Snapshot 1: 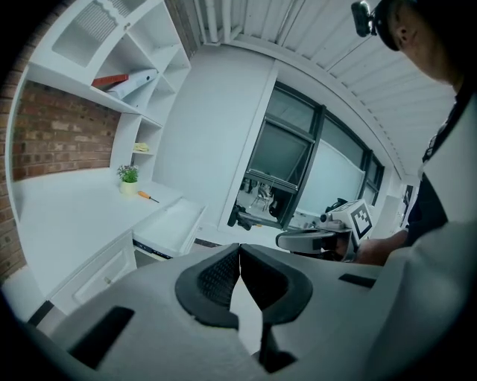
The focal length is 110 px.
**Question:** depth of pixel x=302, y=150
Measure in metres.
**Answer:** ~1.58 meters.

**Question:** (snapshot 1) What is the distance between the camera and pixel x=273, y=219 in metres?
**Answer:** ~1.77 meters.

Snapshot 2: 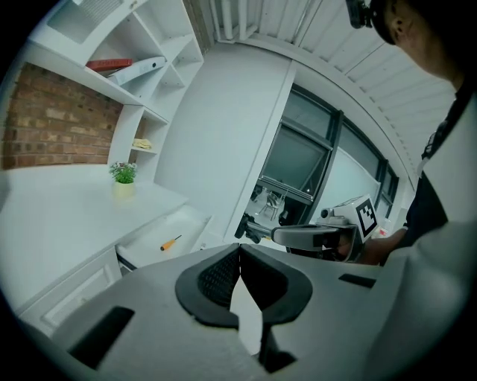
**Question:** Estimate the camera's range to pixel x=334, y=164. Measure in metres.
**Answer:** ~1.36 meters.

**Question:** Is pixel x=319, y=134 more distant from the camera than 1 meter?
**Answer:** Yep.

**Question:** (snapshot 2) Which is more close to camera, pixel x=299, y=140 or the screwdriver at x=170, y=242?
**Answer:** The screwdriver at x=170, y=242.

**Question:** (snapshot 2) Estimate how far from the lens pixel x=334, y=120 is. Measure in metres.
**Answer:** ~1.31 meters.

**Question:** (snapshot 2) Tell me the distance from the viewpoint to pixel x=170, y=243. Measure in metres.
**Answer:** ~0.47 meters.

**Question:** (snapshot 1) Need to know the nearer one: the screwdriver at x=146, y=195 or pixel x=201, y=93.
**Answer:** The screwdriver at x=146, y=195.

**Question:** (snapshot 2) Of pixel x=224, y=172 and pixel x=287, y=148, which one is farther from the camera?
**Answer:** Pixel x=287, y=148.

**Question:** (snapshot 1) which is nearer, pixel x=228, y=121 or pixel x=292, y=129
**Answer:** Pixel x=228, y=121.

